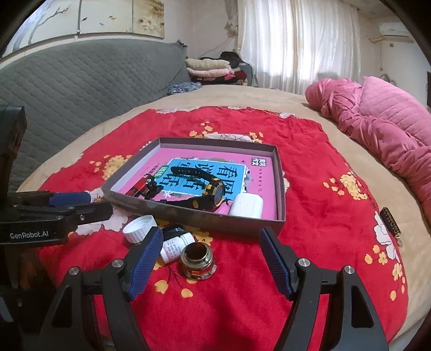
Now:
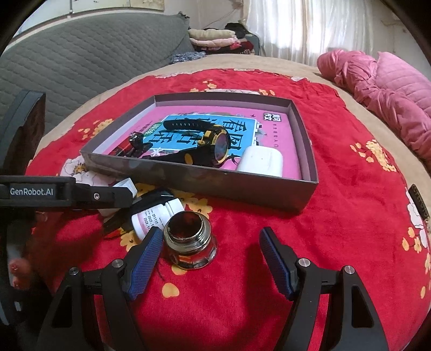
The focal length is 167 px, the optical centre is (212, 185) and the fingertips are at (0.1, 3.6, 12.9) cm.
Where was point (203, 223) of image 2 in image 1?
[207, 249]
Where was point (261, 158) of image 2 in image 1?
[247, 204]
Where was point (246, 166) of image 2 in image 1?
[236, 210]
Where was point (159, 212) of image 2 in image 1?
[177, 242]
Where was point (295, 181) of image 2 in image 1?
[270, 220]
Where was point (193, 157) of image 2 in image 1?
[199, 202]
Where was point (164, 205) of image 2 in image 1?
[179, 237]
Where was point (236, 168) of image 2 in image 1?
[228, 212]
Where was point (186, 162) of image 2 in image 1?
[193, 206]
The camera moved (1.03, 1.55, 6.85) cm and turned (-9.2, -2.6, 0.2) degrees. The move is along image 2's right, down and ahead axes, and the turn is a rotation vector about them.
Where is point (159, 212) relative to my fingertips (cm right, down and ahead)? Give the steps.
Same point in image 1: (177, 242)
Lens distortion: small
With the camera's turn undone = (177, 242) rotated by (9.2, 2.6, -0.2) degrees = (186, 213)
Parallax in x = 186 - 159 = 27 px
Pixels from centre = 186 - 212 = -26 px
Depth = (focal length · move right - pixels from centre · move ahead) / parallax = (167 · 1.03 - (-26) · 6.85) / 27 = (172.01 - (-178.1)) / 27 = 350.11 / 27 = 13.0 cm
Right of the camera ≈ -4.4 cm
Down from the camera ≈ 2.2 cm
From the fingertips = (right, down, depth) - fingertips = (-4.4, 2.2, 13.0) - (0.1, 3.6, 12.9) = (-4.5, -1.4, 0.1) cm
If I closed now, would that point be between the fingertips? maybe
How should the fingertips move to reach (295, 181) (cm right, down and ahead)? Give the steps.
Same point in image 1: (270, 220)
Lens distortion: too large to triangulate
Depth by eye ≈ 11.8 cm
Right of the camera ≈ 6.4 cm
Down from the camera ≈ -0.3 cm
From the fingertips = (right, down, depth) - fingertips = (6.4, -0.3, 11.8) - (0.1, 3.6, 12.9) = (6.3, -3.9, -1.1) cm
If I closed now, would that point be between the fingertips? no
